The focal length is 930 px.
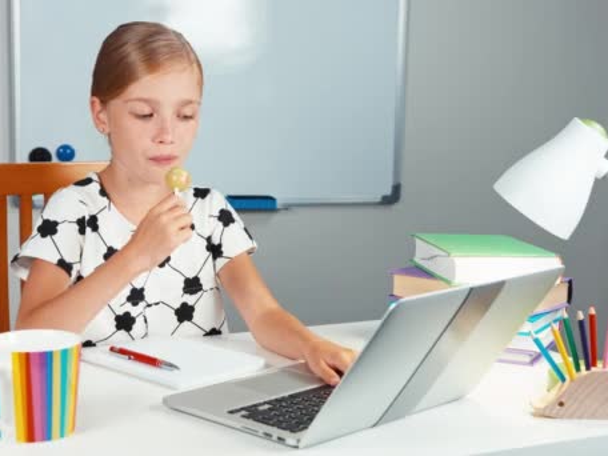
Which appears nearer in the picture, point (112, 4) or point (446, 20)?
point (112, 4)

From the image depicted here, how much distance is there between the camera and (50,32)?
2.40 metres

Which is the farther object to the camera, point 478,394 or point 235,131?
point 235,131

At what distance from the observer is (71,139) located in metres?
2.46

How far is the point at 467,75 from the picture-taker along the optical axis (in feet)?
9.68

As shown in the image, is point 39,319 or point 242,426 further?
point 39,319

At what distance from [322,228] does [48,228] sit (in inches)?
60.0

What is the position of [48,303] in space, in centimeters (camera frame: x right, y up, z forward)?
(-34, -10, 122)

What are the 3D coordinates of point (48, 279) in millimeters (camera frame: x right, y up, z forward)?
(-362, -73, 1308)

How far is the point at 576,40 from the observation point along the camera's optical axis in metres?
3.08

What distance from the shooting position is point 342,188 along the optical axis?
2.82 meters

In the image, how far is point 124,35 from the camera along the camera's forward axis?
1329mm

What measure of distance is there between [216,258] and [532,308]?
60 centimetres

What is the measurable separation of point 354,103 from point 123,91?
5.15ft

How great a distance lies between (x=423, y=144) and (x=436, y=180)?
125 mm

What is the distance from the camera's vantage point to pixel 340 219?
283 cm

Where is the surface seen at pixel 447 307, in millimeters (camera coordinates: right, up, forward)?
(131, -72, 852)

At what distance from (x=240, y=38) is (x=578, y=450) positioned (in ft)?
6.24

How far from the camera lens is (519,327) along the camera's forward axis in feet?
3.40

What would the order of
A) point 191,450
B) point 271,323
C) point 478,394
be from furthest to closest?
1. point 271,323
2. point 478,394
3. point 191,450

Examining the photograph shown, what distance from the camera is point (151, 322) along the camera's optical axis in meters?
1.41

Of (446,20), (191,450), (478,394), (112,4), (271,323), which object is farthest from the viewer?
(446,20)

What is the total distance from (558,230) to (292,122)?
177 centimetres
